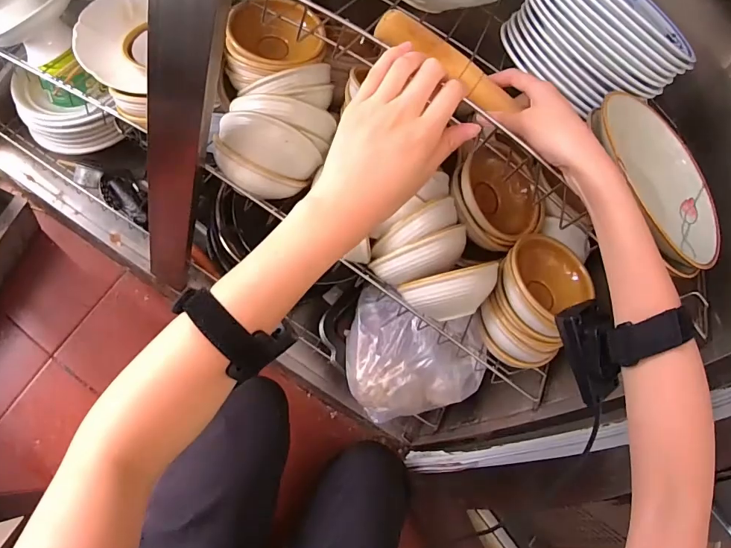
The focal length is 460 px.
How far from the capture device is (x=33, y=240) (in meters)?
0.750

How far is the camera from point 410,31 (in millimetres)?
352

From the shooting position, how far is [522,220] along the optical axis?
608 millimetres

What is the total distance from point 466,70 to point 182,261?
50.9 cm

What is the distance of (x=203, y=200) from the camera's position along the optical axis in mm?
735

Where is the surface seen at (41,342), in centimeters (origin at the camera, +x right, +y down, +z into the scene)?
(-59.7, 13.3, 69.6)

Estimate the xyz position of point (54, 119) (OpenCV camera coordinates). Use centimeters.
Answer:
(-57.0, -30.8, 68.7)

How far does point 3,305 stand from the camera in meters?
0.684

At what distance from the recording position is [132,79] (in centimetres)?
47.3

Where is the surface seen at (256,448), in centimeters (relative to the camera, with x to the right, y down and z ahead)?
(-13.4, 23.1, 56.3)

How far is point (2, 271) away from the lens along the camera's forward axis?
26.22 inches

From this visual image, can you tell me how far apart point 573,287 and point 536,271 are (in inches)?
2.26

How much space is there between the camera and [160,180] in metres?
0.523

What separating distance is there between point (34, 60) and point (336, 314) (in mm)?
648

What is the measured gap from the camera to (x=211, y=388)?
26.3 centimetres
